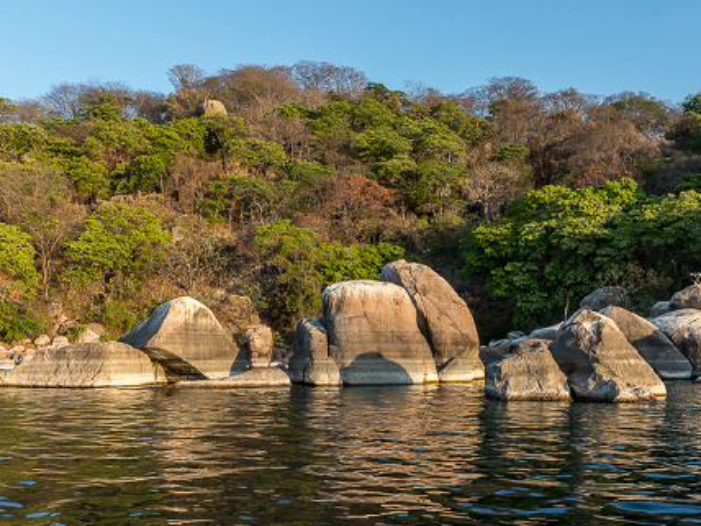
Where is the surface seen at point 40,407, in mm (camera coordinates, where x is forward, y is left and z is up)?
(15362, 6367, -2968)

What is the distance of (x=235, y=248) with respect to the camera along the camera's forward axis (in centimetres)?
4348

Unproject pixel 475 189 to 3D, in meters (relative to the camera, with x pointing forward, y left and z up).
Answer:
(46.87, -8.21, 4.82)

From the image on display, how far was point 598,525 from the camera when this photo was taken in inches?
227

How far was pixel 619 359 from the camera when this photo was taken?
16312 millimetres

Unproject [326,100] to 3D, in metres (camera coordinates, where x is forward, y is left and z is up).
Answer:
(67.35, 2.15, 15.03)

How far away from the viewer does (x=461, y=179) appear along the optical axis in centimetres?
4641

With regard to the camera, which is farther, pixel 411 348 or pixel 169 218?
pixel 169 218

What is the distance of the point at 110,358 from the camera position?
2053cm

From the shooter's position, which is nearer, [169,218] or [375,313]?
[375,313]

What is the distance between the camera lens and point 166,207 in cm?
4595

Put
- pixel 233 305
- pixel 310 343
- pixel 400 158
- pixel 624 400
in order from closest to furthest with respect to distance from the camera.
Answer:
pixel 624 400
pixel 310 343
pixel 233 305
pixel 400 158

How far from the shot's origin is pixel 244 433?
11.4 m

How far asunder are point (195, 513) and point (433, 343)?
17.5 metres

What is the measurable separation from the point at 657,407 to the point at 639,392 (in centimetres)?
100

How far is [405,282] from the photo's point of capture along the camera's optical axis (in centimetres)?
2488

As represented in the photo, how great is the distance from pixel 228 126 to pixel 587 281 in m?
28.9

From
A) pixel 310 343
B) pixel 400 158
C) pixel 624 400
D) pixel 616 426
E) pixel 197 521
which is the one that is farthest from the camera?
pixel 400 158

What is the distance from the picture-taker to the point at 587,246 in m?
34.6

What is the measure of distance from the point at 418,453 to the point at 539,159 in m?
47.1

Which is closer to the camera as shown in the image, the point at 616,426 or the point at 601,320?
the point at 616,426

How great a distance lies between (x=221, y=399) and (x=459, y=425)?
23.7ft

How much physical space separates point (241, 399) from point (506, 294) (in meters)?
22.5
